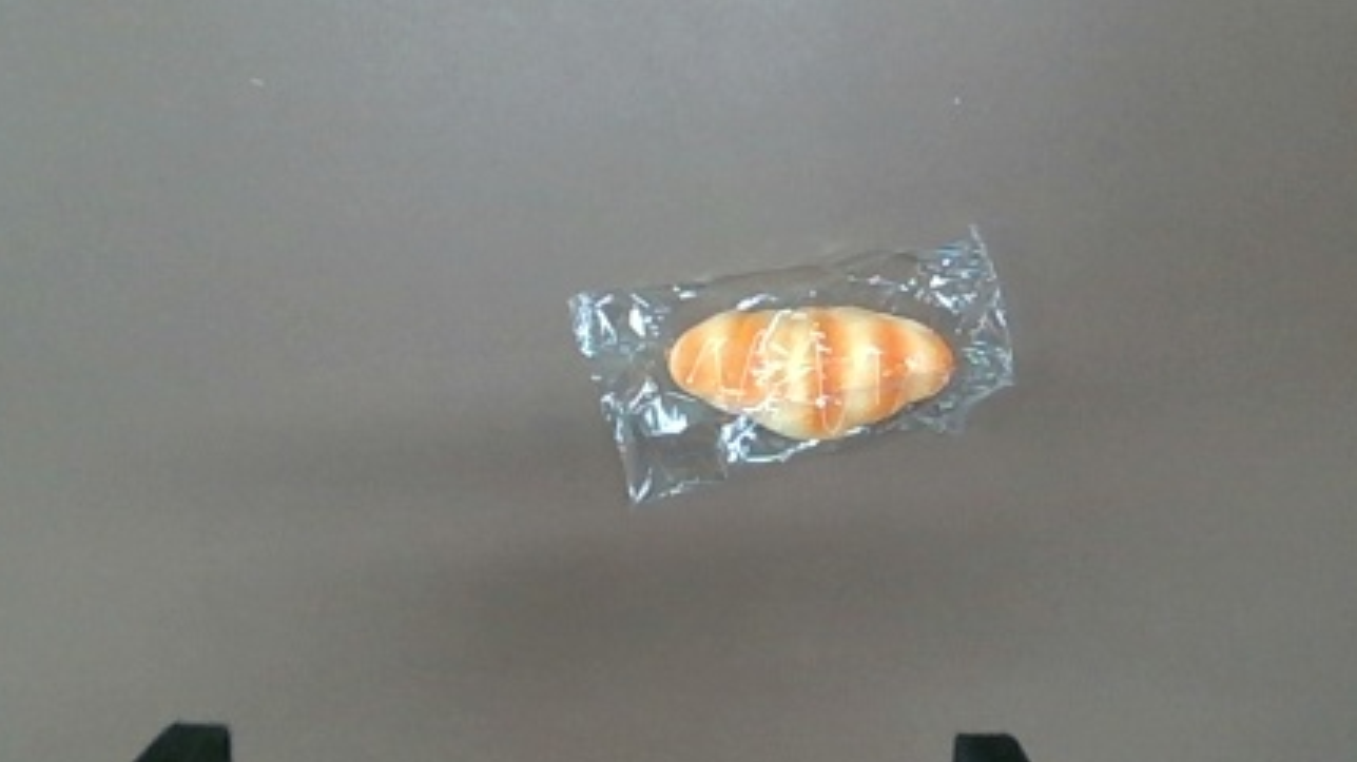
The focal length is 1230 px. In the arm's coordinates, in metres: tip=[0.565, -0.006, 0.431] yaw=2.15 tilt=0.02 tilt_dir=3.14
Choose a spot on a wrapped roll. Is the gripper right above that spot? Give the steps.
Wrapped roll: pixel (808, 362)
Where the gripper would land: (632, 275)
Offset right in the image ≈ 0.079 m
Offset up in the image ≈ -0.038 m
Image right, in the arm's axes = (cos(yaw), sin(yaw)) = (cos(2.15), sin(2.15)) = (-0.547, 0.837)
Image up, in the arm's axes = (-sin(yaw), cos(yaw)) = (-0.837, -0.547)
Move = offset right × image right + offset up × image up = 0.079 × (-0.547, 0.837) + (-0.038) × (-0.837, -0.547) = (-0.011, 0.087) m
Target = tip + move = (0.565, -0.006) + (-0.011, 0.087) = (0.554, 0.081) m
Distance to move = √((-0.011)² + 0.087²) = 0.088 m
Lined up (within 0.02 m)? 0.088 ≥ 0.02, so no
